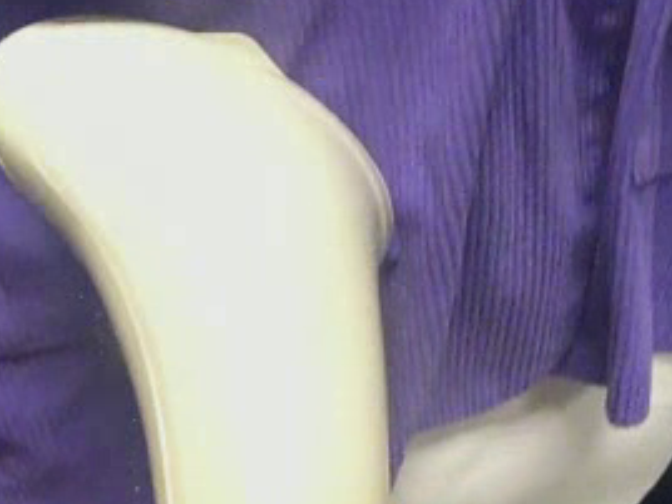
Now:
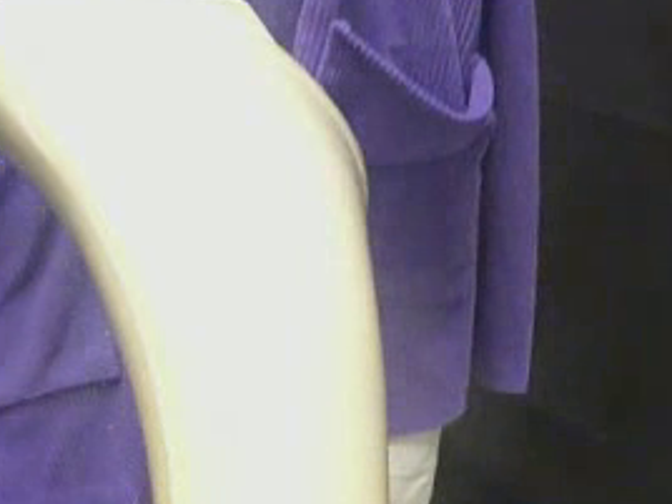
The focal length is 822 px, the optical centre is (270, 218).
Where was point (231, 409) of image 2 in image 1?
moved
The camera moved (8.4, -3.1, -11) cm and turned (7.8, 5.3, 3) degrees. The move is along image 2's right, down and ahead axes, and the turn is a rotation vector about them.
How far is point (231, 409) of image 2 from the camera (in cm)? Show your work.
Same point in image 1: it moved, so can't triangulate
Depth ≈ 11.4 cm
